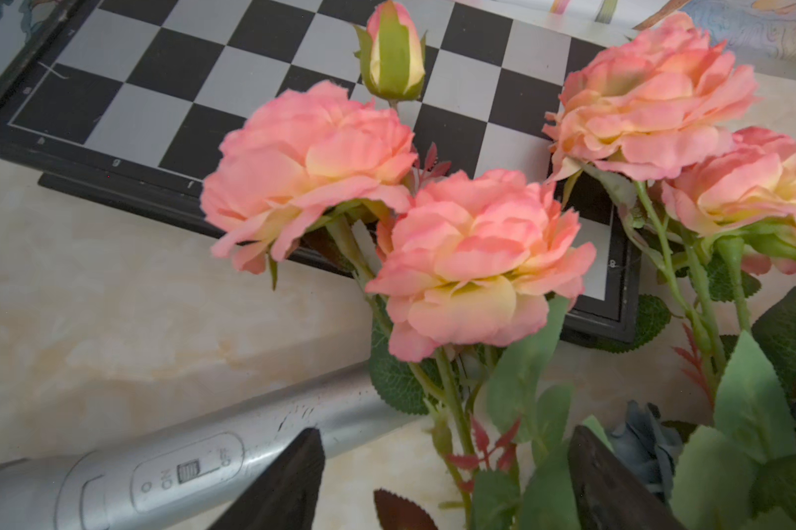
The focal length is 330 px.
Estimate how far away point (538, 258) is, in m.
0.096
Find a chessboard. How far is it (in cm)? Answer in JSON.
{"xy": [233, 71], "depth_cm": 17.0}
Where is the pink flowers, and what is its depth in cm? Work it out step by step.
Position in the image: (475, 264)
Edges: (388, 296), (578, 219)
Apparent size = √((578 - 388)² + (296 - 219)²) = 205 px
Real size ≈ 6.1 cm
Distance from the camera = focal length · real size / apparent size = 330 · 6.1 / 205 = 9.8 cm
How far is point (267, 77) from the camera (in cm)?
17.0
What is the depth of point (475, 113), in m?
0.174
